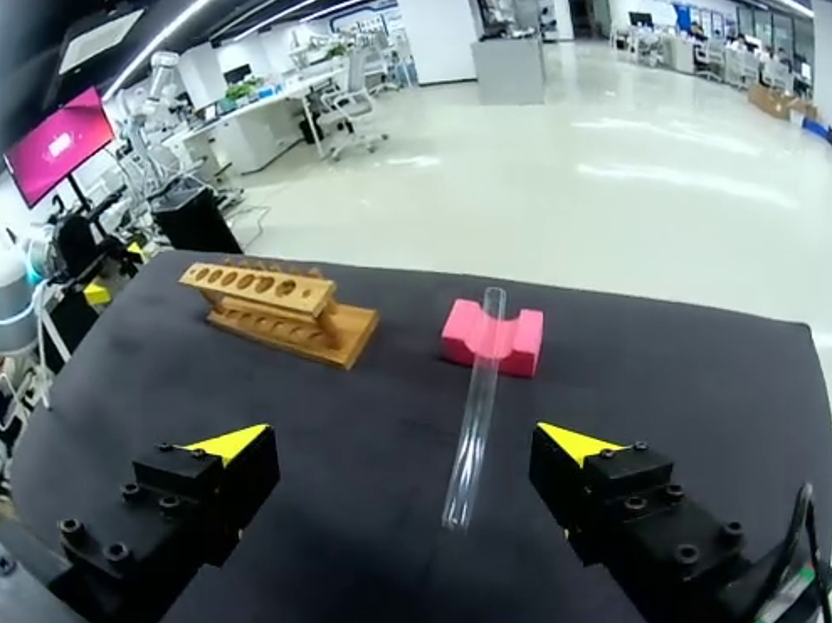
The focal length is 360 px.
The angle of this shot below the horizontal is 45°.
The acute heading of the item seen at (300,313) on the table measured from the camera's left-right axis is 23°.
